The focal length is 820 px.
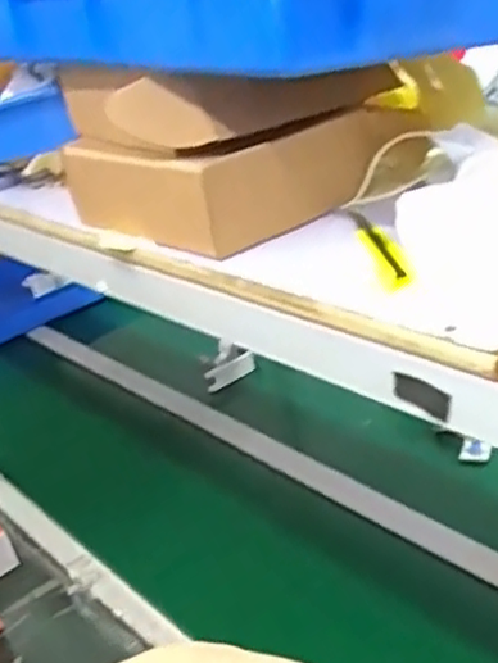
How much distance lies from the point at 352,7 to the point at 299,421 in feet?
3.431

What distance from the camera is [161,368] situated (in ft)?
6.939

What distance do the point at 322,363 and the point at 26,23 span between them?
0.387m

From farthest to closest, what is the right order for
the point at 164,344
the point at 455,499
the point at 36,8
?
1. the point at 164,344
2. the point at 455,499
3. the point at 36,8

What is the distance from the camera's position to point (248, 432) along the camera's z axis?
4.743 feet

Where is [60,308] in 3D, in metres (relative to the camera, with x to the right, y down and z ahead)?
(-0.453, -0.054, 2.004)

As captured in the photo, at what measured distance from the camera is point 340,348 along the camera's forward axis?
501 millimetres

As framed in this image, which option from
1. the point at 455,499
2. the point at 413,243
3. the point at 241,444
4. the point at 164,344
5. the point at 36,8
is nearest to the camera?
the point at 413,243

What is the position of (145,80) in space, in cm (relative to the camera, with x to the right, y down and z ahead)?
(-7.1, -17.3, 58.4)

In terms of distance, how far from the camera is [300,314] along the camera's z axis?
531 mm

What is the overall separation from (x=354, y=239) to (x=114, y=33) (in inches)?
8.54

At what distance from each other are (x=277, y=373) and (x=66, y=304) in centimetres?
69.3

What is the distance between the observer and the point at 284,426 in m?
1.514

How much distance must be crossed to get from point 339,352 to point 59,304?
157.7 centimetres

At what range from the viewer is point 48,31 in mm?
666

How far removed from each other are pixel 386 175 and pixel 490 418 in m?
0.312

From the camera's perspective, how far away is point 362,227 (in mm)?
589

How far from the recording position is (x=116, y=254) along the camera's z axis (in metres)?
0.682

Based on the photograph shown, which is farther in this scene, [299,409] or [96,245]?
[299,409]

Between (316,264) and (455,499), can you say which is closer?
(316,264)

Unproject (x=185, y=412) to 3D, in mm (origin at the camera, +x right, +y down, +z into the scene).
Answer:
(-121, 155, 1562)

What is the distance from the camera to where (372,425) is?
4.431 feet

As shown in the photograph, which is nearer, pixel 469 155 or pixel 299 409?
pixel 469 155
